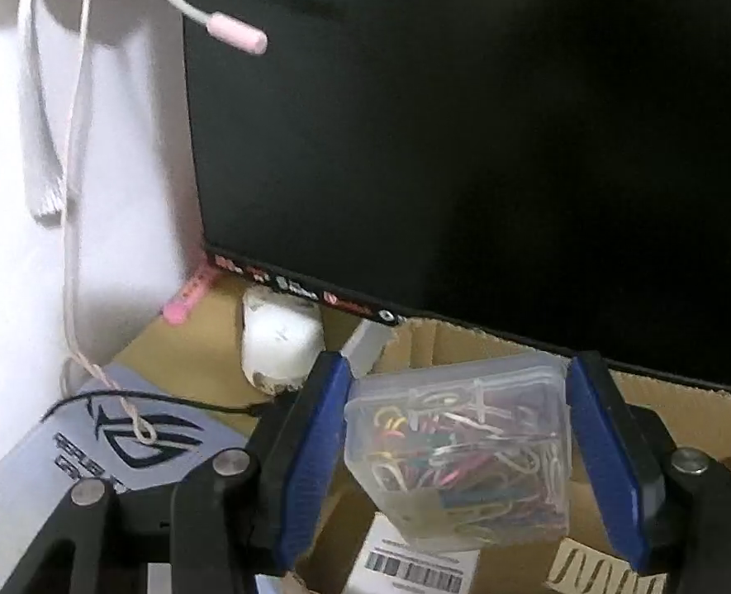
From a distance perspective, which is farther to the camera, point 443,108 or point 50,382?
point 50,382

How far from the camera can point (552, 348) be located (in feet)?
0.820

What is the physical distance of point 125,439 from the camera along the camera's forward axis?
0.307 metres

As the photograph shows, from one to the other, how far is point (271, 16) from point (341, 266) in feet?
0.436

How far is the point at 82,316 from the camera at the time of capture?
36.0cm

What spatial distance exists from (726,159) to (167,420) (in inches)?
13.82

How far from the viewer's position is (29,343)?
315mm

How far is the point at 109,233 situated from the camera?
1.210 ft

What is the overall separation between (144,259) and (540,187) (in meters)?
0.342

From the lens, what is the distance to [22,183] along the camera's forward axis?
279 millimetres

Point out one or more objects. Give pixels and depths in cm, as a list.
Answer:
- open cardboard box [707,434]: 22.3 cm

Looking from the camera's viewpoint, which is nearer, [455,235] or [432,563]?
[432,563]

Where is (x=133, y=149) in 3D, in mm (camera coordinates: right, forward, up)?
(-189, 365, 109)

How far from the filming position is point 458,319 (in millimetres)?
264

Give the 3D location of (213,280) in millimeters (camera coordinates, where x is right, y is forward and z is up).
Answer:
(-138, 448, 12)

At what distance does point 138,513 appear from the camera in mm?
78

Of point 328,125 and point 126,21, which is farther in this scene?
point 126,21

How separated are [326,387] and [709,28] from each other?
0.562 ft
